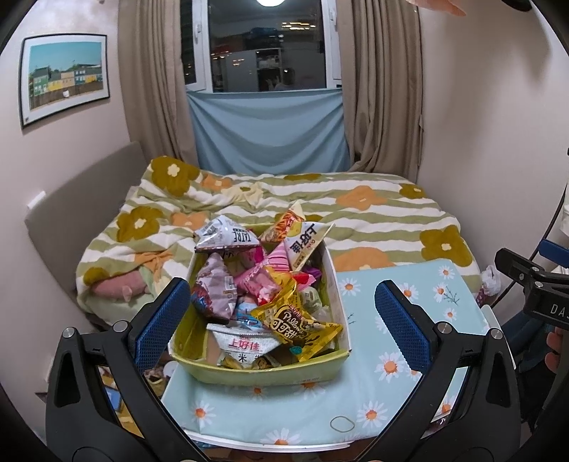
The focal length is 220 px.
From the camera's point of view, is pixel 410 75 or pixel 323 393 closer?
pixel 323 393

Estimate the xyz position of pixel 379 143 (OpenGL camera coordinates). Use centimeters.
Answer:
(64.9, 50.8, -131.4)

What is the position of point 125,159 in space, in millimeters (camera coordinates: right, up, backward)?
(-1037, 391, -1119)

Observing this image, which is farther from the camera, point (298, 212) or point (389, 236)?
point (389, 236)

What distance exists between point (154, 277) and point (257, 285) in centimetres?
59.3

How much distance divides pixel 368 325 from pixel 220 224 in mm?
344

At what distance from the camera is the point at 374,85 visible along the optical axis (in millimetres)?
1086

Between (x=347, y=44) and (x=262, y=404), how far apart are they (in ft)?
5.43

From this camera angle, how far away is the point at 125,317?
669 millimetres

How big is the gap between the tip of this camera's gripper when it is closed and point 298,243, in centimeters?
25.9

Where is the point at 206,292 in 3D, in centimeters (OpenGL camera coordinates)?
(-12.1, -11.6, -31.6)

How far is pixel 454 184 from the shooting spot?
3.296 feet

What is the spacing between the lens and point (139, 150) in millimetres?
1276

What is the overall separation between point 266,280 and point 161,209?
93.4cm

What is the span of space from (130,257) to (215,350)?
59.5 centimetres

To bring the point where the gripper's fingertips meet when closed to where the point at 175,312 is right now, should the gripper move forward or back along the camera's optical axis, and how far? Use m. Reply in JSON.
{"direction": "back", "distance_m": 0.042}

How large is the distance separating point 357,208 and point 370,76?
0.84 m

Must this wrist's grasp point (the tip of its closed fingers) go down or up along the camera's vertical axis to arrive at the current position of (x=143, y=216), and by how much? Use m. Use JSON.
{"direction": "up", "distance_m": 0.044}

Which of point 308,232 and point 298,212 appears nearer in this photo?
point 308,232

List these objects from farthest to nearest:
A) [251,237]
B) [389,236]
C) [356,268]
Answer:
[389,236] → [356,268] → [251,237]

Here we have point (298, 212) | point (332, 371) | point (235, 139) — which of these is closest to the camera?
point (332, 371)

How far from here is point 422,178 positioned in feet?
4.44

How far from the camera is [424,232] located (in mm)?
853

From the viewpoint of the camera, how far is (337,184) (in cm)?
121.2

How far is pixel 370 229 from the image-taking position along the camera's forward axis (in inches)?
36.21

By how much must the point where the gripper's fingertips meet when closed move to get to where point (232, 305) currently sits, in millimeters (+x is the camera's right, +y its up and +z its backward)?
(-80, -101, -185)

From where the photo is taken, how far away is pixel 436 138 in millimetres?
1109
